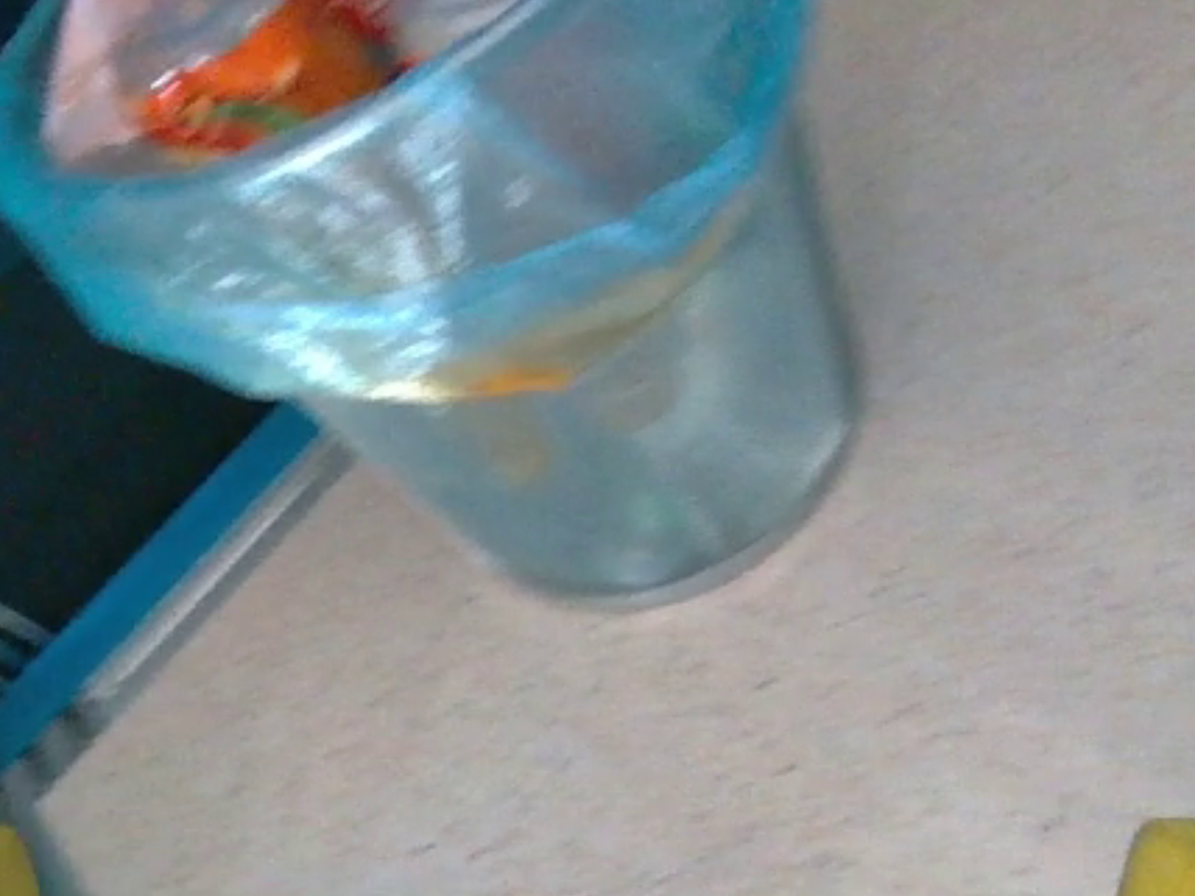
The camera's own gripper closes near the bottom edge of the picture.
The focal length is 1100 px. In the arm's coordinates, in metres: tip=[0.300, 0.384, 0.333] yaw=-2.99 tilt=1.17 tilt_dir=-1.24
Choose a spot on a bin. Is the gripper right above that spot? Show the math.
Bin: pixel (610, 436)
Spot straight below the gripper: below the picture
Error right in the picture ≈ -0.066 m
Error up in the picture ≈ 0.224 m
Picture right, in the arm's axes = (cos(yaw), sin(yaw)) = (cos(-2.99), sin(-2.99)) = (-0.989, -0.151)
Picture up, in the arm's axes = (-sin(yaw), cos(yaw)) = (0.151, -0.989)
Move = error right × picture right + error up × picture up = -0.066 × (-0.989, -0.151) + 0.224 × (0.151, -0.989) = (0.099, -0.212) m
Target = tip + move = (0.300, 0.384) + (0.099, -0.212) = (0.399, 0.172) m
Length of the move = √(0.099² + (-0.212)²) = 0.234 m
Lined up (within 0.02 m)? 0.234 ≥ 0.02, so no
